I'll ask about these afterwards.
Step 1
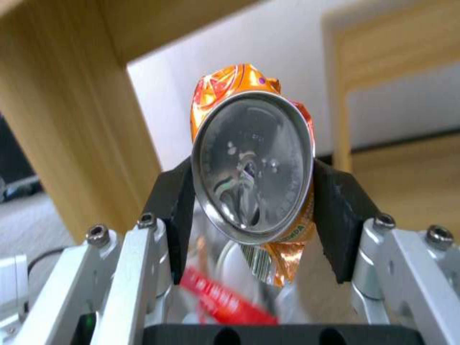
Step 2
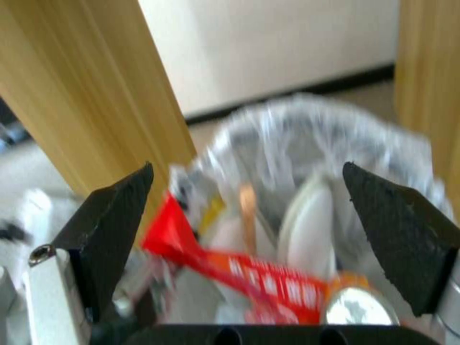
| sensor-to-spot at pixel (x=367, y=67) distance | 84.8 centimeters |
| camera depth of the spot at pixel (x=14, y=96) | 36.8 centimeters |
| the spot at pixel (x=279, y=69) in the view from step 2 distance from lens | 92.5 centimeters |
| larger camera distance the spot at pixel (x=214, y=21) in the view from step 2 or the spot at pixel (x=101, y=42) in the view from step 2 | The spot at pixel (x=214, y=21) in the view from step 2 |
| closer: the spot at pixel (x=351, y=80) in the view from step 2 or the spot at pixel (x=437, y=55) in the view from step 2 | The spot at pixel (x=437, y=55) in the view from step 2 |
